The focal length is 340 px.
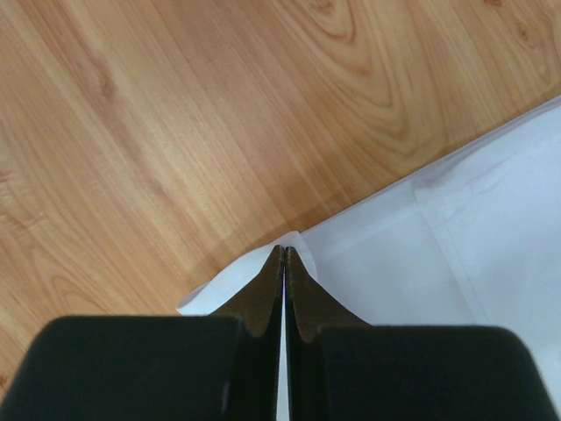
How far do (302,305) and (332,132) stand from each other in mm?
111

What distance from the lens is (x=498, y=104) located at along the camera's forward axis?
6.68 inches

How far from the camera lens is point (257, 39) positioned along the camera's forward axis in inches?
6.46

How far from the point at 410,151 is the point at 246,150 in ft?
0.278

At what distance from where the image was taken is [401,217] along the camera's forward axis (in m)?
0.180

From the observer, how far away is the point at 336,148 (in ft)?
0.577

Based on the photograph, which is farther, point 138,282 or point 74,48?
point 138,282

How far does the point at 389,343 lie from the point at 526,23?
194 mm

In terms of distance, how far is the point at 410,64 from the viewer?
0.165 metres

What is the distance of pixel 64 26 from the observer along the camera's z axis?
0.164 m

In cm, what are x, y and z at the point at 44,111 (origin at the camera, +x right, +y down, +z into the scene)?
(-12.5, -5.2, 17.4)

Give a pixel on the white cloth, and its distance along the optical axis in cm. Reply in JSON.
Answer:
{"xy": [456, 238], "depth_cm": 18.5}

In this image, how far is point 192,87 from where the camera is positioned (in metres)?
0.170

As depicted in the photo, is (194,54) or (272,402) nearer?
(272,402)

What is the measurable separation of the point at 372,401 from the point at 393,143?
162 millimetres

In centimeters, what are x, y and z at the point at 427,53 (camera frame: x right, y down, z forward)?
(6.8, -7.7, 16.4)

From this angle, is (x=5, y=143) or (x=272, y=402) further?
(x=5, y=143)

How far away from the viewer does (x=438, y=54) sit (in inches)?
6.46
